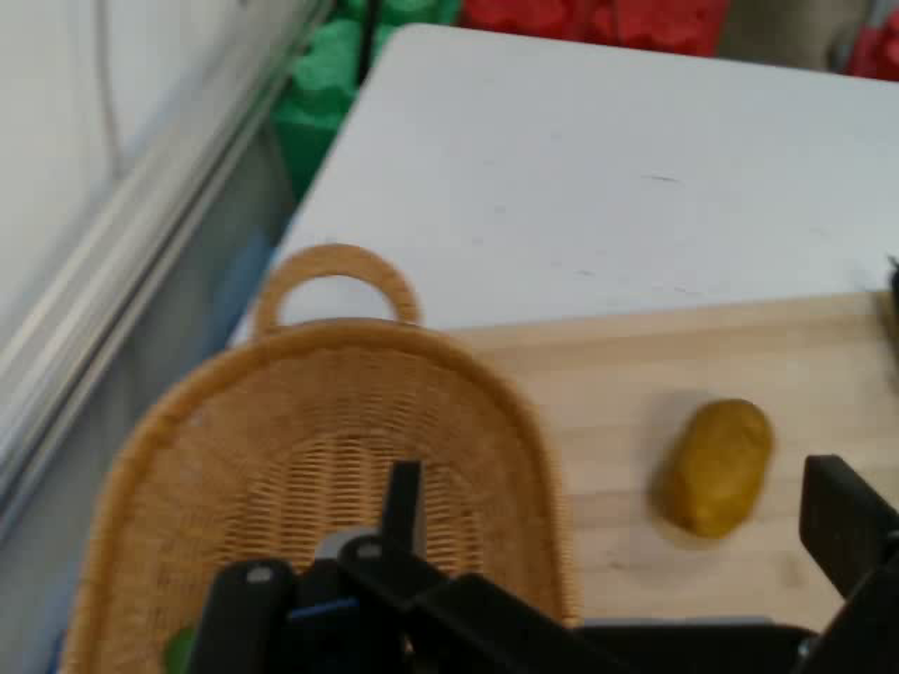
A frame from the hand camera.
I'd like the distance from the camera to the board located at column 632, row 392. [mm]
Somewhere near 594 millimetres.
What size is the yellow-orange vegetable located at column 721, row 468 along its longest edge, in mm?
It comes to about 89 millimetres.
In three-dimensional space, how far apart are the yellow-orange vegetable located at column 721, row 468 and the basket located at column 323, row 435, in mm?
Roughly 254 millimetres in a straight line.
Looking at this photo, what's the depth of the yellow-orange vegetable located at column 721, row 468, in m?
Approximately 0.499 metres.
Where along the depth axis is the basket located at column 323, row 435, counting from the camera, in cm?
Depth: 57.1 centimetres.
